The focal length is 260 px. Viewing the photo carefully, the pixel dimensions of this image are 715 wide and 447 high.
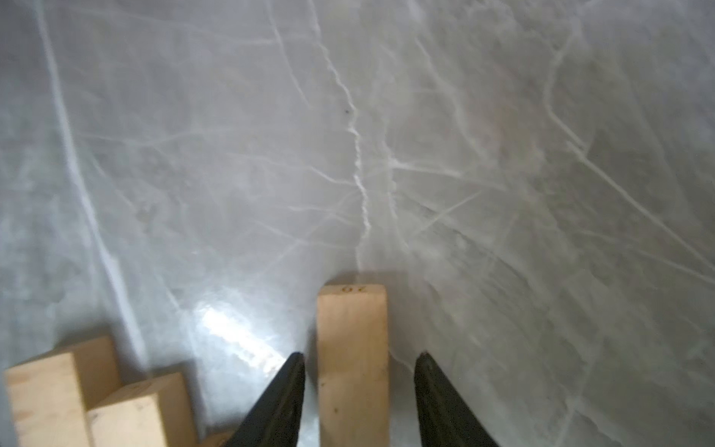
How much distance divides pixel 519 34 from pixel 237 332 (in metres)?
0.16

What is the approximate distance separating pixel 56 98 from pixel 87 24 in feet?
0.10

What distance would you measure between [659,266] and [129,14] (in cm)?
23.5

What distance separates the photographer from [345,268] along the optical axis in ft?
0.34

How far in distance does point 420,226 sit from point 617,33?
0.11m

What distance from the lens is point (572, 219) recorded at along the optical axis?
103 mm

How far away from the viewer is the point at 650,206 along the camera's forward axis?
0.10 metres

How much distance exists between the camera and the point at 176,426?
94 millimetres

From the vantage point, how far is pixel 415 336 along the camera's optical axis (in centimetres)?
10.3

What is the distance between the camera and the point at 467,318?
0.337 ft

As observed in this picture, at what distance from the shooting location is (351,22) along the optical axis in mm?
102

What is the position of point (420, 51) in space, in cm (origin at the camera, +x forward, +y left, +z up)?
(10.2, -2.5, 6.4)

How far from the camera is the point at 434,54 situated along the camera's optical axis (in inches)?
4.03

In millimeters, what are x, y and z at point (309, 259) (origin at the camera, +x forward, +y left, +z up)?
(102, 19, -13)

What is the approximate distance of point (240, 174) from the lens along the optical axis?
0.337ft

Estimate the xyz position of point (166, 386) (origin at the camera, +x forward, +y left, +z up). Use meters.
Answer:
(0.094, 0.070, -0.056)

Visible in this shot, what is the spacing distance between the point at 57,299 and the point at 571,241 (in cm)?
20.8

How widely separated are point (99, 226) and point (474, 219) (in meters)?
0.15
